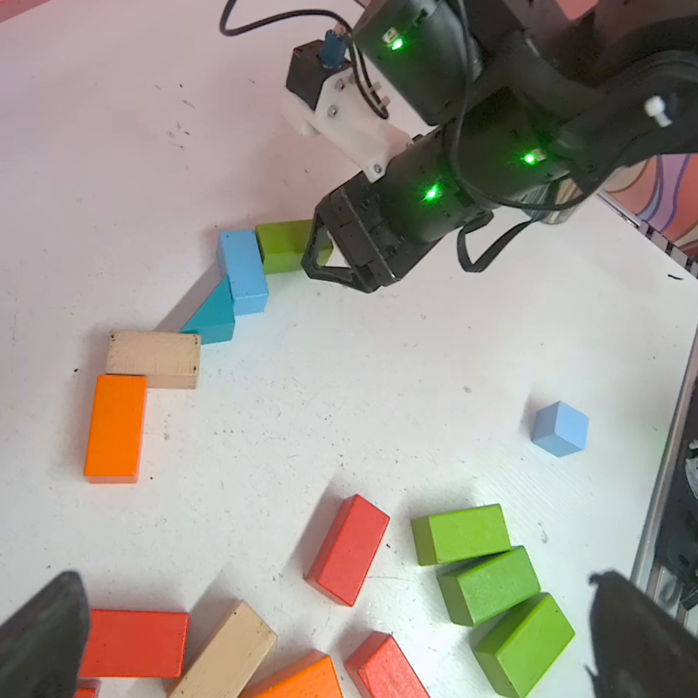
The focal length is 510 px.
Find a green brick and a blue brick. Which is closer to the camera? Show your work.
Green brick: pixel (532, 633), depth ≈ 33.5 cm
Blue brick: pixel (562, 426), depth ≈ 40.8 cm
Comparison: 33.5 < 40.8
Closer: green brick
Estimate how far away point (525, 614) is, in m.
0.34
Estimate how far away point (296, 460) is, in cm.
36.5
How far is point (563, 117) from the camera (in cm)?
23.4
